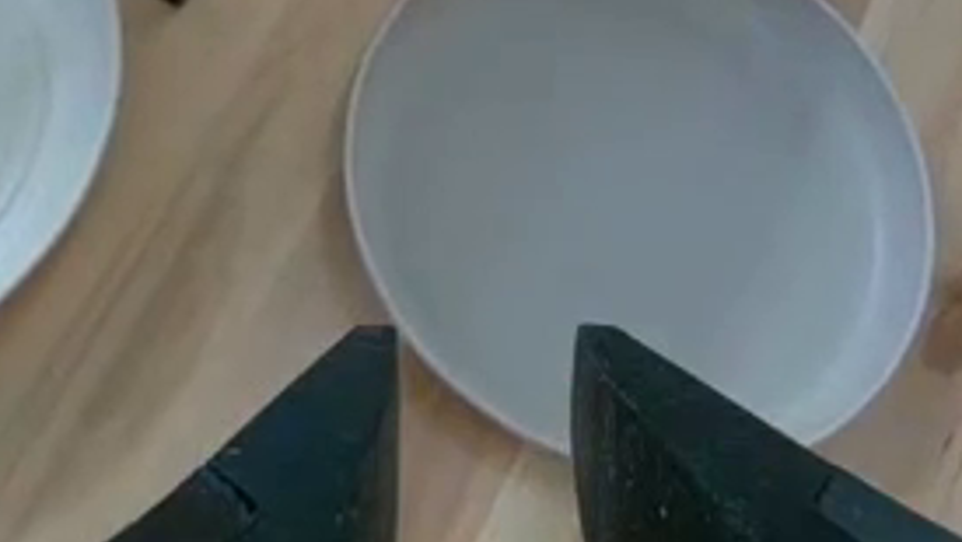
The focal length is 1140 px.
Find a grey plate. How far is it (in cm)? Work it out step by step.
Pixel: (645, 173)
Edges: (348, 194), (928, 170)
Apparent size = sqrt((928 - 348)**2 + (194 - 170)**2) = 580 px
Actual size ~ 18.8 cm
Distance = focal length * actual size / apparent size = 1140 * 18.8 / 580 = 37.0 cm
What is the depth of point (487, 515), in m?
0.324
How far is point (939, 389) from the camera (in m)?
0.358
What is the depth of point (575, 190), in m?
0.366
